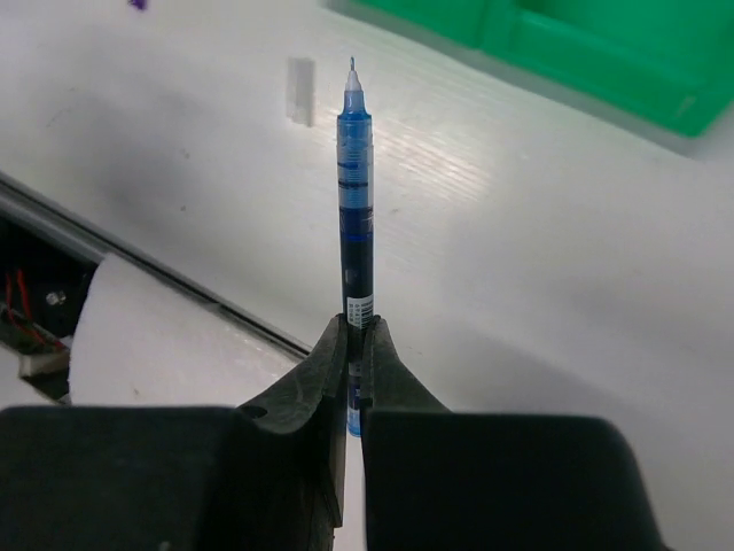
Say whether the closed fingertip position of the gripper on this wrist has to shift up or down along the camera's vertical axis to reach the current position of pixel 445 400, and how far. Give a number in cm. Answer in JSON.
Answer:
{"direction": "down", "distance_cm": 6.3}

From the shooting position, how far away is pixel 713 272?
24.5 centimetres

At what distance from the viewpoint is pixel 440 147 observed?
279 millimetres

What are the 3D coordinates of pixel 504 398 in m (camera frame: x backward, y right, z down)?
(-0.280, 0.079, 0.079)

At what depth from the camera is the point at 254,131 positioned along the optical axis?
1.025 ft

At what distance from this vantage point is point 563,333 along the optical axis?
0.879 ft

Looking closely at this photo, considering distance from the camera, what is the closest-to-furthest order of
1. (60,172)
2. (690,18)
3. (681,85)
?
(681,85), (690,18), (60,172)

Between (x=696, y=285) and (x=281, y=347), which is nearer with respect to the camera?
(x=696, y=285)

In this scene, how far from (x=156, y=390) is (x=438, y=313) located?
0.748ft

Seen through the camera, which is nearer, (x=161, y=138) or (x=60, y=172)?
(x=161, y=138)

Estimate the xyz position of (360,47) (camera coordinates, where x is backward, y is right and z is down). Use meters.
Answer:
(-0.288, -0.011, -0.145)

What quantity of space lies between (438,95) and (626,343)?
18.5cm

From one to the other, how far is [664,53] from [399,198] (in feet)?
0.542

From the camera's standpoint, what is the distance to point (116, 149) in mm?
345

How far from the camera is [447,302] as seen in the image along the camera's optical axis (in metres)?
0.285

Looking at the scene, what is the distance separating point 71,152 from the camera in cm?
35.6

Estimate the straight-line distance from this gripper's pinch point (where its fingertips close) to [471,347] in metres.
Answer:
0.152

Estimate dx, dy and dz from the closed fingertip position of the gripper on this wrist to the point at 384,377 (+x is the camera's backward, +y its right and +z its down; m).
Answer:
(0.055, 0.007, 0.003)

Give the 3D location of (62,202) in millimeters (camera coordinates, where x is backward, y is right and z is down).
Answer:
(-363, -256, -57)

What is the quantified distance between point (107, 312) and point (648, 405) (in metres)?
0.384

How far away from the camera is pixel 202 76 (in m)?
0.320

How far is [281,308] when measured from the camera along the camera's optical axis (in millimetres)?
317

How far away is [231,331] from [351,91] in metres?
0.248

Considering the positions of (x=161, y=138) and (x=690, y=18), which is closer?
(x=690, y=18)

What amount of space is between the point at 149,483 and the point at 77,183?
40.6 centimetres

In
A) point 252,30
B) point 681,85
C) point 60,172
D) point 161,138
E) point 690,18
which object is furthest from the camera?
point 60,172

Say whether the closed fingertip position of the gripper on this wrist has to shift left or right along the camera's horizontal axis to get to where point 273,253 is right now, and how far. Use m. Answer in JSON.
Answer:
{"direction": "left", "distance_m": 0.067}
